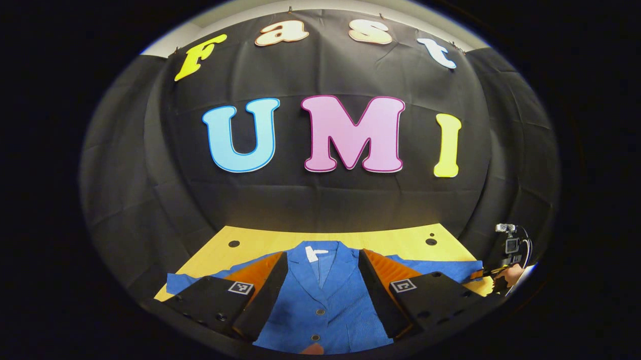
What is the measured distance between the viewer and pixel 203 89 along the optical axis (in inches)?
18.22

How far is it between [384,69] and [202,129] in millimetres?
784

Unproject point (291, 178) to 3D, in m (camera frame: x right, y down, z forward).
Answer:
(-0.109, -0.005, 0.609)

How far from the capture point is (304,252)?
0.550m

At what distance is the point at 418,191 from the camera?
588 millimetres

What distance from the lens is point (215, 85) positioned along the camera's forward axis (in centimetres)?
46.3

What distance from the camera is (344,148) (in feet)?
1.796

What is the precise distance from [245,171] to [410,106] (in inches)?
27.56

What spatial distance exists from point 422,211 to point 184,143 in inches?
46.47

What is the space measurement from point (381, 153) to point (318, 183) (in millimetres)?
269

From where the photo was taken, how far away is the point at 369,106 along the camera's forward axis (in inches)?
19.26

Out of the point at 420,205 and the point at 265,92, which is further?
the point at 420,205

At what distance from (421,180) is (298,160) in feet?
1.644

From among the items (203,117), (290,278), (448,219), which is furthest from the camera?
(448,219)

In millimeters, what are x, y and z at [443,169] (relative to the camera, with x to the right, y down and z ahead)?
(517, -56, 539)

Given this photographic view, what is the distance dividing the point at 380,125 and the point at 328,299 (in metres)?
0.637

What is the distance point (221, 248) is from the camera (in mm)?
555

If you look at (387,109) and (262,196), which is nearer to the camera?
(387,109)

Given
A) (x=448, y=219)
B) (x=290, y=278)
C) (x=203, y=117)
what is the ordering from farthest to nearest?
(x=448, y=219) → (x=203, y=117) → (x=290, y=278)

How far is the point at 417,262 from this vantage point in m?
0.430

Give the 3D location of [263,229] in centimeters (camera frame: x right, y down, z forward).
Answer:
(-28.4, 27.6, 72.8)

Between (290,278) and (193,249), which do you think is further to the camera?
(193,249)

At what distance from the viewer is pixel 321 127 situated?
0.526 meters
